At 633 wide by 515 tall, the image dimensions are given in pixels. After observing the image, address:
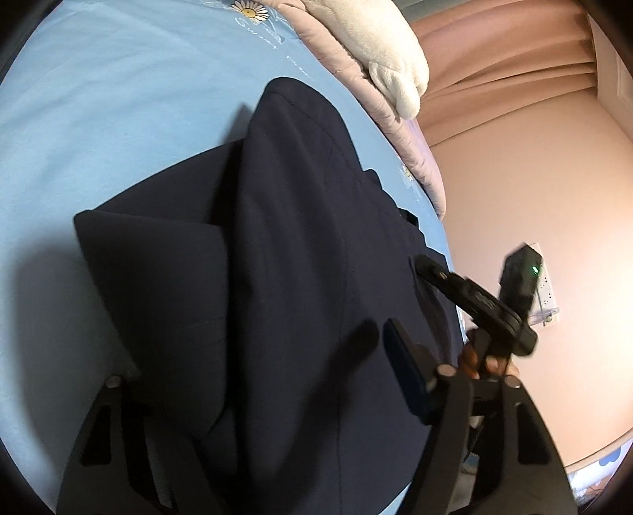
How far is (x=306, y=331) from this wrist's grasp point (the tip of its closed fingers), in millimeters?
28

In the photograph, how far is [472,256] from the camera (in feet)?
3.586

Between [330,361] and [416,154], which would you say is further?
[416,154]

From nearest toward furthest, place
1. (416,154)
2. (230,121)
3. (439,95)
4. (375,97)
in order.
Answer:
(230,121)
(375,97)
(416,154)
(439,95)

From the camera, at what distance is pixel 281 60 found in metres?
0.259

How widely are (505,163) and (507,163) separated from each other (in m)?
0.017

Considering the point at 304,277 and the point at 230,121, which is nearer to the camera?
the point at 304,277

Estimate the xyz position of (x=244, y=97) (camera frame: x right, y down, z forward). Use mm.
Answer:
(-65, -150, 181)

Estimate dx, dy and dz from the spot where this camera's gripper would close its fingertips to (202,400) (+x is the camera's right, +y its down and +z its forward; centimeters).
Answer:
(-3.8, 1.2, -6.4)

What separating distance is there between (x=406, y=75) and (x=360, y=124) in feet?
0.681

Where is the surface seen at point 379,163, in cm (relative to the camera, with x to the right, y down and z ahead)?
(11.9, -18.4, 42.2)

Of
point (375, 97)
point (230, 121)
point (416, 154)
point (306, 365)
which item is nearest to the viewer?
point (306, 365)

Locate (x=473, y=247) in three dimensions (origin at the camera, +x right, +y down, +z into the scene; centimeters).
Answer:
(82.9, -7.3, 109.6)

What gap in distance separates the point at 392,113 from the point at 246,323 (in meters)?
0.620

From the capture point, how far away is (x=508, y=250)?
968 mm

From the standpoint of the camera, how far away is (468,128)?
1090mm

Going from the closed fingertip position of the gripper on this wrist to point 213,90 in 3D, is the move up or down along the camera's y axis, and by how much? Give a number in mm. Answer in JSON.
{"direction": "up", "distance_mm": 175}

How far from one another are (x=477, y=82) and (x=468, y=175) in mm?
569

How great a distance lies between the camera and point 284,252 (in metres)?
0.106

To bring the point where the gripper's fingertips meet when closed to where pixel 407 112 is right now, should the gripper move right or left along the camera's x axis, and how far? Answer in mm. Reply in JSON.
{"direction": "right", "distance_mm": 226}

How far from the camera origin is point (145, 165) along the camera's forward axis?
100 mm

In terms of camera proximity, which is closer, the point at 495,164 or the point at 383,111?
the point at 383,111

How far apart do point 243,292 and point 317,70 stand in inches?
17.56

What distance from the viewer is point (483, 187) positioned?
3.603 ft

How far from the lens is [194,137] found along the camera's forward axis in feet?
0.427

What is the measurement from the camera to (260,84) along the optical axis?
8.17 inches

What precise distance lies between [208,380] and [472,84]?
1512 mm
